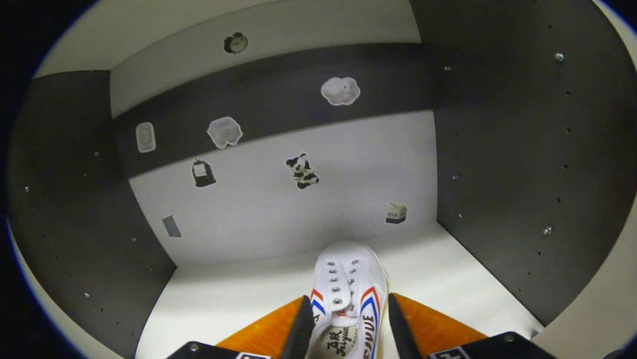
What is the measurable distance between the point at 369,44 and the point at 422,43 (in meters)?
0.08

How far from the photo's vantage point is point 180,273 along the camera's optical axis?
0.37 metres

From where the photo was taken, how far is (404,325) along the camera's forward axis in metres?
0.09

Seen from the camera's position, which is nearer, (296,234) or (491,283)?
(491,283)

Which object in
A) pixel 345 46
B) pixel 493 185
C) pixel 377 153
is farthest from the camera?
pixel 377 153

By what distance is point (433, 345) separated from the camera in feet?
0.22

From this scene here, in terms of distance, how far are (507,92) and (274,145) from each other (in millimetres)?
277

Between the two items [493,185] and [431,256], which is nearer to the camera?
[493,185]

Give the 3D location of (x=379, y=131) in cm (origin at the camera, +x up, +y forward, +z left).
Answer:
(7.4, 30.1, -8.2)

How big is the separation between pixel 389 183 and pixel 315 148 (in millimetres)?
124

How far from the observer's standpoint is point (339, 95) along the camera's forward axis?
279 mm

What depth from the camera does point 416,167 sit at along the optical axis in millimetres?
326

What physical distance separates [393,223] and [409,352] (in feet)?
1.00

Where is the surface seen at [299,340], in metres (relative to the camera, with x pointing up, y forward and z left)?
(-0.093, 0.093, 0.013)

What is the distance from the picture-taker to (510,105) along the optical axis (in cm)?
15.1

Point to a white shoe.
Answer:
(347,330)

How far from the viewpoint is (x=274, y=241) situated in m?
0.36

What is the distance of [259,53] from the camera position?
251mm
